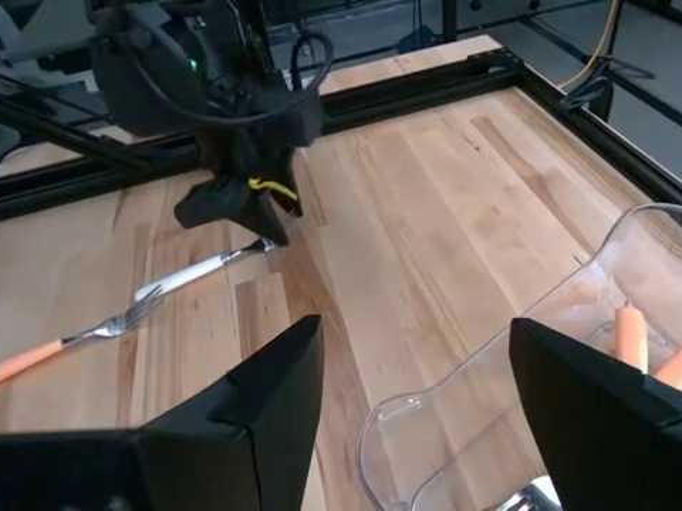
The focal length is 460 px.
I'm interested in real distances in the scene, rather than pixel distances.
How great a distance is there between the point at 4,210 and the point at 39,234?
2.71 inches

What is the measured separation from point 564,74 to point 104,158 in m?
2.40

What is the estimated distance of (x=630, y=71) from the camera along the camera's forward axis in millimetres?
2209

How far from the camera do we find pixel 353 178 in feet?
1.73

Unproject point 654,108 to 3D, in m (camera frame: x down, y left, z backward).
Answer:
(-0.677, -1.440, -1.968)

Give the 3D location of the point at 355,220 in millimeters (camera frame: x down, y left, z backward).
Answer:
(-36, -17, -475)

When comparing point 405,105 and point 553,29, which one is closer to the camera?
point 405,105

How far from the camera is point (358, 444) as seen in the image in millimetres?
313

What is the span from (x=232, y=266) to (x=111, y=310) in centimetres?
11.6

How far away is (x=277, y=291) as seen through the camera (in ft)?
1.40

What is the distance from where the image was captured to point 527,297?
369 millimetres

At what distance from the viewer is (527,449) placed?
11.31 inches

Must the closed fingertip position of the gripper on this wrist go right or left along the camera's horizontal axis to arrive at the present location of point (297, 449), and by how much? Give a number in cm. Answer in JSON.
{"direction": "left", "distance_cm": 2.9}

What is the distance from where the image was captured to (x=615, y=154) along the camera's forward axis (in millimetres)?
455

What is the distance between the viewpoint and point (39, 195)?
1.919 ft

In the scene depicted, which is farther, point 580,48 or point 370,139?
point 580,48

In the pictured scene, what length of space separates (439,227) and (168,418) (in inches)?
15.90

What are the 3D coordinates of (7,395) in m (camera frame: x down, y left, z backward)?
(0.115, 0.271, -0.401)

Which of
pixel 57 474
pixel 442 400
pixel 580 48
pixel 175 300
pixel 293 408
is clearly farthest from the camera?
pixel 580 48

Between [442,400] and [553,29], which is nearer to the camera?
[442,400]

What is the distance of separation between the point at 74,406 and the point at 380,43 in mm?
2958

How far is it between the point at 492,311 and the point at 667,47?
2.85 meters

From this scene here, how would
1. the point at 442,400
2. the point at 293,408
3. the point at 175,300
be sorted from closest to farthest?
the point at 293,408, the point at 442,400, the point at 175,300

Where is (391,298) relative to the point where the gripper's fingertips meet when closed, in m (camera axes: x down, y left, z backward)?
(0.019, -0.023, -0.288)

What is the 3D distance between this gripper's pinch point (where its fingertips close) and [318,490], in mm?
235

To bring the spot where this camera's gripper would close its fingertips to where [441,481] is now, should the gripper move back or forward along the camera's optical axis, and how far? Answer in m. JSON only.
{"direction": "forward", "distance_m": 0.178}

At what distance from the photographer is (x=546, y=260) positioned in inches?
15.42
